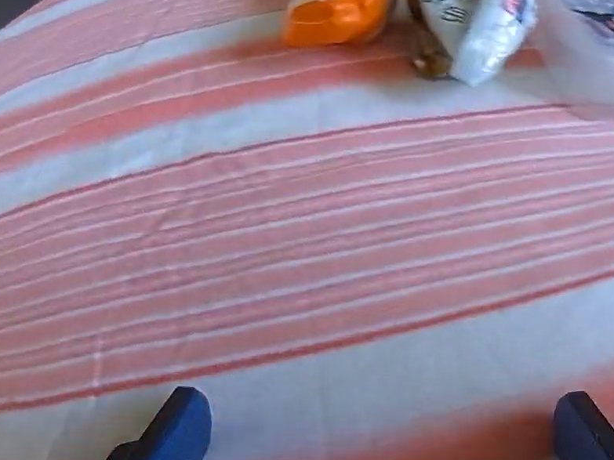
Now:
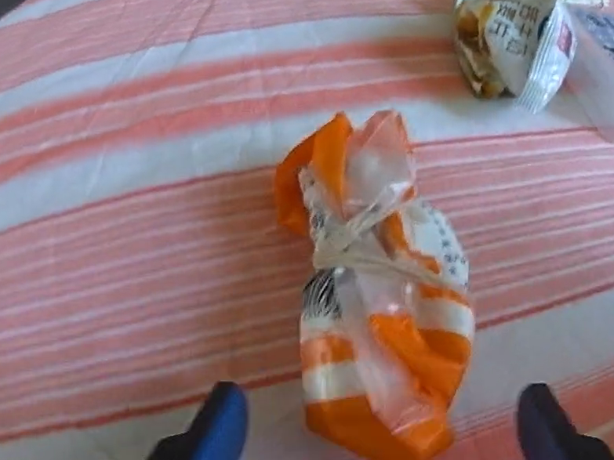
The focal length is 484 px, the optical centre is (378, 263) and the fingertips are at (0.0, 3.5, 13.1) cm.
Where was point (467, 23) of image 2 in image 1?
out of view
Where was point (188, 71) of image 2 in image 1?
[131, 75]
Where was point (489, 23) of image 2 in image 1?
out of view
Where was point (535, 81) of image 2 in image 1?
[474, 48]
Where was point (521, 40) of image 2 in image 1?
[460, 6]
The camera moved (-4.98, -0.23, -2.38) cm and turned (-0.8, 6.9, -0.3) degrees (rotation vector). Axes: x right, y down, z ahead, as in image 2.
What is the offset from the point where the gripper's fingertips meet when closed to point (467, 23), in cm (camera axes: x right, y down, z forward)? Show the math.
In image 1: out of view, so can't triangulate
Estimated depth ≈ 21.2 cm
Right of the camera ≈ 4.3 cm
Down from the camera ≈ -11.7 cm
From the fingertips = (right, down, depth) − fingertips = (4.3, -11.7, 21.2) − (0.0, 3.5, 13.1) = (4.3, -15.2, 8.1) cm
Between the fingers? no
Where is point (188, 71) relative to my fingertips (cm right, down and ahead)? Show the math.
In image 1: (131, 75)
Lens distortion: too large to triangulate
Estimated depth ≈ 20.0 cm
Right of the camera ≈ -8.8 cm
Down from the camera ≈ -8.9 cm
From the fingertips = (right, down, depth) − fingertips = (-8.8, -8.9, 20.0) − (0.0, 3.5, 13.1) = (-8.8, -12.4, 6.9) cm
Between the fingers? no
